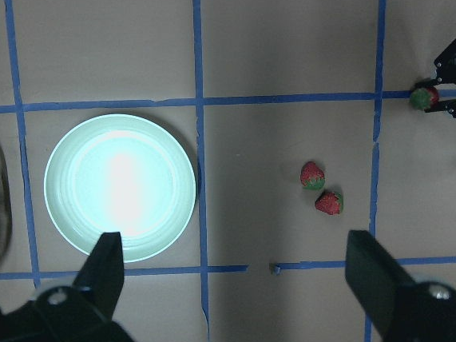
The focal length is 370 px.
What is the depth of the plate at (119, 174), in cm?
48.3
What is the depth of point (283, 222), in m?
0.520
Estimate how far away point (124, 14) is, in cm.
47.3
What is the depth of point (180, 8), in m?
0.473
